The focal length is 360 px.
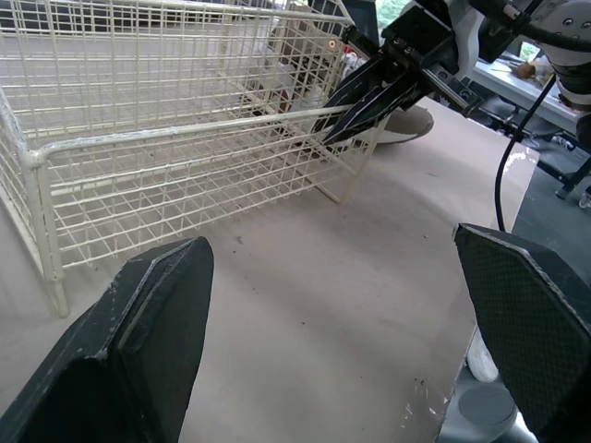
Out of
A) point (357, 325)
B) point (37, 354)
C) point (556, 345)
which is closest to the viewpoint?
point (556, 345)

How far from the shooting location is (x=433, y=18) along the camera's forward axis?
0.789ft

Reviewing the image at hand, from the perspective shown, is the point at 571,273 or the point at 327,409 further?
the point at 327,409

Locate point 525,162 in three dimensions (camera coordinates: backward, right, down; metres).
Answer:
(-0.552, 0.347, -0.086)

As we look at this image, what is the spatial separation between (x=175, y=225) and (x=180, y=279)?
0.19 metres

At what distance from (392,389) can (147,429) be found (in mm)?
176

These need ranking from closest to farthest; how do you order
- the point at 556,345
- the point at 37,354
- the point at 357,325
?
1. the point at 556,345
2. the point at 37,354
3. the point at 357,325

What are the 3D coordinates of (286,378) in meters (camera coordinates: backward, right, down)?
(-0.191, -0.006, 0.084)

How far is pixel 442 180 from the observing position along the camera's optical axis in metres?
0.43

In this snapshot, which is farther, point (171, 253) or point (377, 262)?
point (377, 262)

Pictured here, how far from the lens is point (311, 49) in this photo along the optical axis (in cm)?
31.0

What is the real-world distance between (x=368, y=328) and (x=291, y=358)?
0.197 feet

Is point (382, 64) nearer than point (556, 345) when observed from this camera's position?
No

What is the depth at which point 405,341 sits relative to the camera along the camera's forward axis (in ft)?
0.77

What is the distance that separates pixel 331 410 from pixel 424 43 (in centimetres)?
23.1

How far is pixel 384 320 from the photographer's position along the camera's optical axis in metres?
0.24

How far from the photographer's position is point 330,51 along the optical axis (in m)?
0.30

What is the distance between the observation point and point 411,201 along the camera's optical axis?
375mm

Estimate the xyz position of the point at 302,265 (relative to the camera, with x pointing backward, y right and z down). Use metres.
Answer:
(-0.261, 0.003, 0.033)

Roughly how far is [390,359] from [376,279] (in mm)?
65

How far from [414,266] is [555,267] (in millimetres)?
234

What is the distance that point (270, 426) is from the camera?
169 millimetres

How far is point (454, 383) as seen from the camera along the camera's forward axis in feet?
0.72
